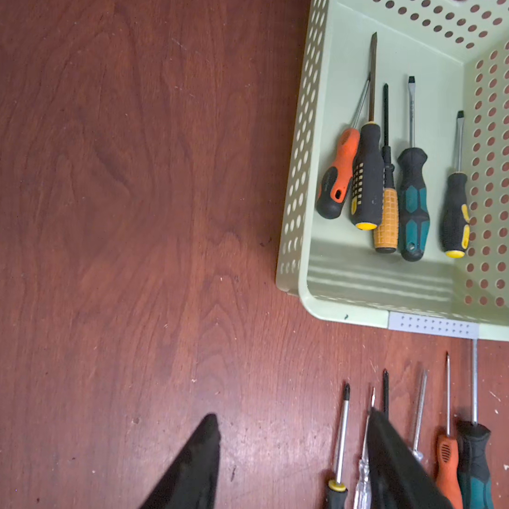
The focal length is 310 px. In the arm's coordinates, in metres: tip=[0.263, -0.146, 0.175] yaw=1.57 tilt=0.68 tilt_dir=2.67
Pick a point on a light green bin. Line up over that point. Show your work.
Light green bin: at (468, 46)
Spot straight below the gripper: (226, 336)
Offset right in the image ≈ 0.255 m
Offset up in the image ≈ 0.280 m
Image right, in the arm's axes = (cos(yaw), sin(yaw)) = (cos(1.57), sin(1.57)) = (0.001, 1.000)
Image up, in the arm's axes = (-sin(yaw), cos(yaw)) = (-1.000, 0.001)
Move = offset right × image right + offset up × image up = 0.255 × (0.001, 1.000) + 0.280 × (-1.000, 0.001) = (-0.280, 0.255) m
New position = tip + move = (0.263, -0.146) + (-0.280, 0.255) = (-0.017, 0.109) m
Length of the move = √((-0.280)² + 0.255²) = 0.379 m
Lined up already (within 0.02 m)? 0.379 ≥ 0.02, so no
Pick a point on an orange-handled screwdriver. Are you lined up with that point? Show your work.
Orange-handled screwdriver: at (338, 174)
Spot straight below the gripper: (226, 336)
Offset right in the image ≈ 0.089 m
Offset up in the image ≈ 0.125 m
Image right, in the arm's axes = (cos(yaw), sin(yaw)) = (cos(1.57), sin(1.57)) = (0.001, 1.000)
Image up, in the arm's axes = (-sin(yaw), cos(yaw)) = (-1.000, 0.001)
Move = offset right × image right + offset up × image up = 0.089 × (0.001, 1.000) + 0.125 × (-1.000, 0.001) = (-0.125, 0.089) m
New position = tip + move = (0.263, -0.146) + (-0.125, 0.089) = (0.138, -0.057) m
Length of the move = √((-0.125)² + 0.089²) = 0.153 m
Lined up (within 0.02 m)? 0.153 ≥ 0.02, so no
